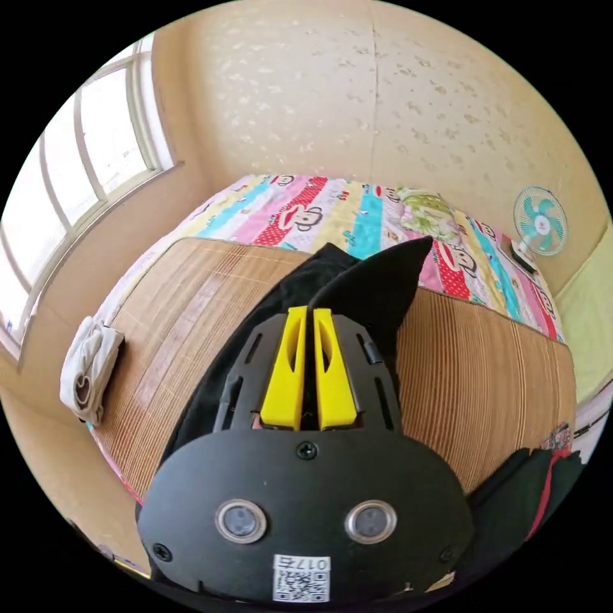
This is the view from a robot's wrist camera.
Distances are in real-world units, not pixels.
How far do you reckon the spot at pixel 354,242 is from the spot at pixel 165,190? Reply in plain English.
approx 1363 mm
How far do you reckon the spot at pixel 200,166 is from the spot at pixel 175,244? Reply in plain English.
approx 985 mm
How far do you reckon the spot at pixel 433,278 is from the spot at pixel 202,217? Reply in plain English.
approx 1044 mm
